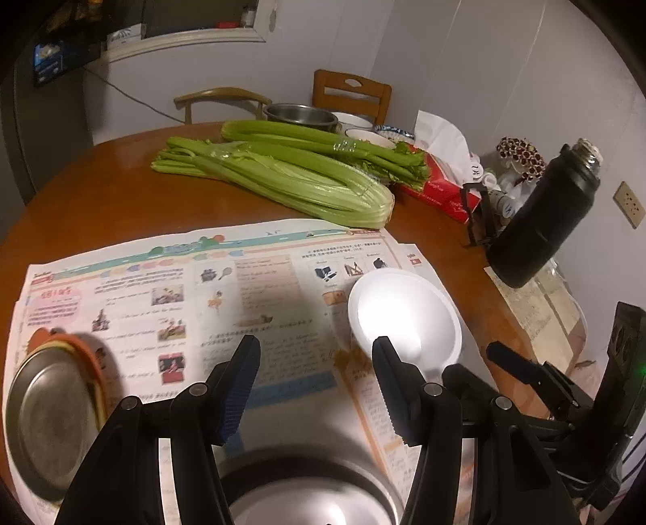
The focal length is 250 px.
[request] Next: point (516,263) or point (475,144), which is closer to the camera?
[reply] point (516,263)
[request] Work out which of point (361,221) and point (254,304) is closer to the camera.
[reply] point (254,304)
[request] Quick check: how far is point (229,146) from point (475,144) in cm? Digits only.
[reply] 85.5
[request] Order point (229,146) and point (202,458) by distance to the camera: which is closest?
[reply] point (202,458)
